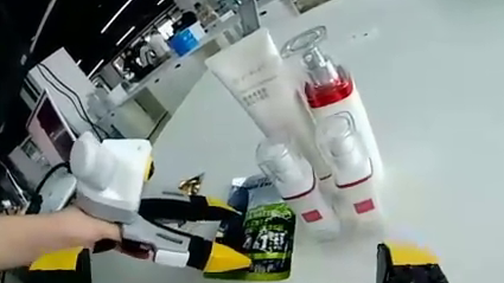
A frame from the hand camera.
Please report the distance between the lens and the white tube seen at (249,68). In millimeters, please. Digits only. 191
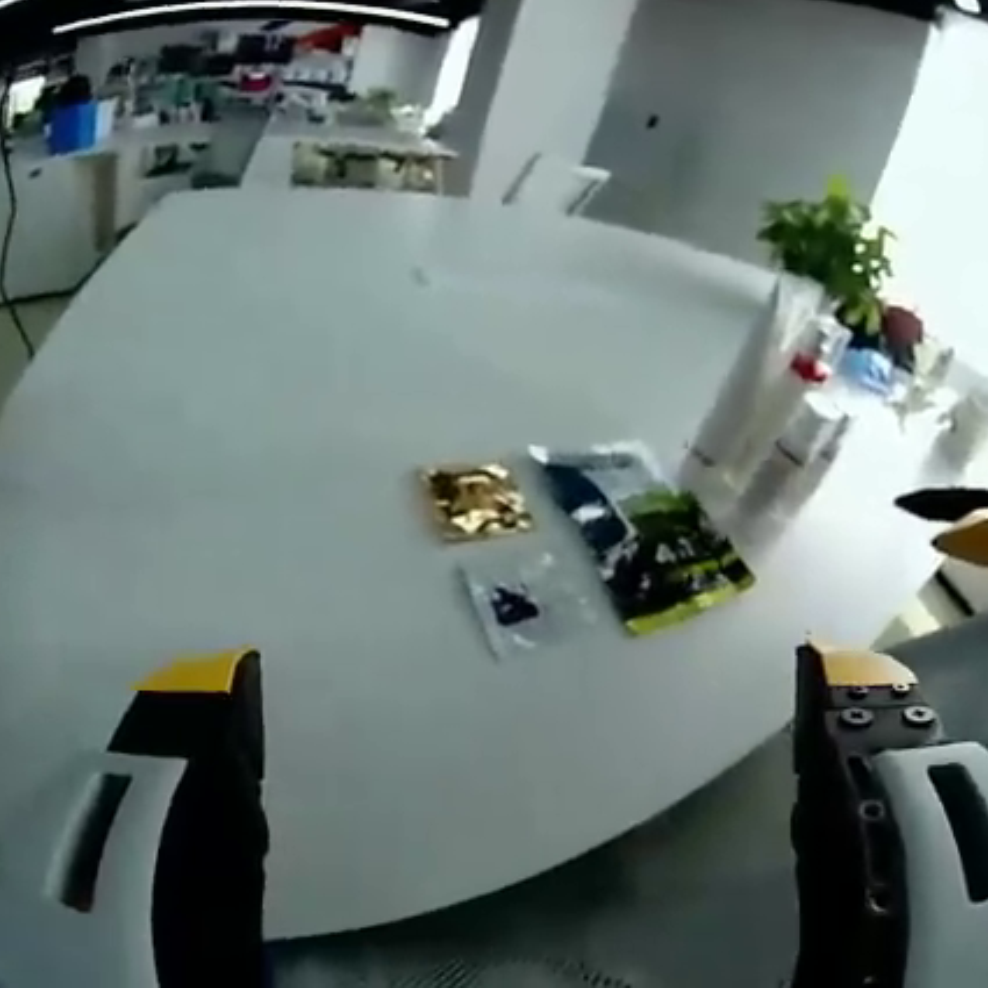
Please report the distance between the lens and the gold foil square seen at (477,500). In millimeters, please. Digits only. 315
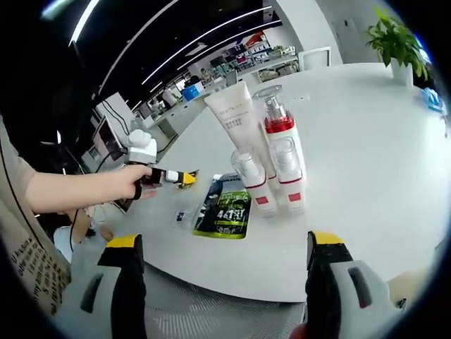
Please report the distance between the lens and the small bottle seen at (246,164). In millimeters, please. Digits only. 160
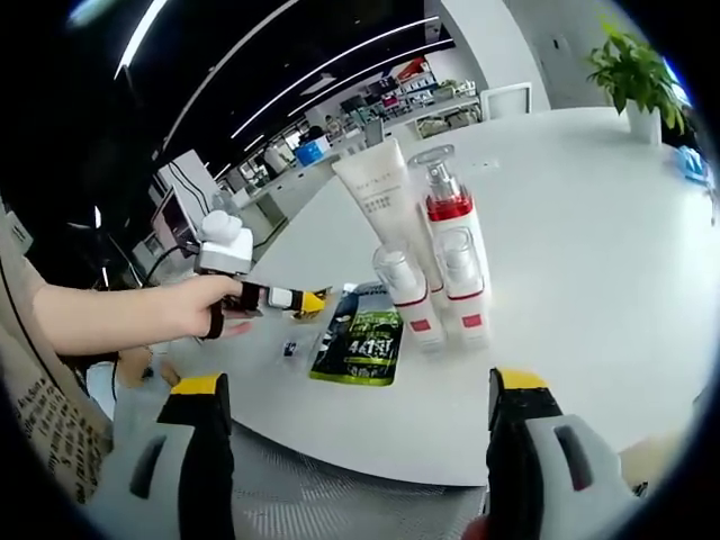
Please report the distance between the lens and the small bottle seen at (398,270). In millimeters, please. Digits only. 163
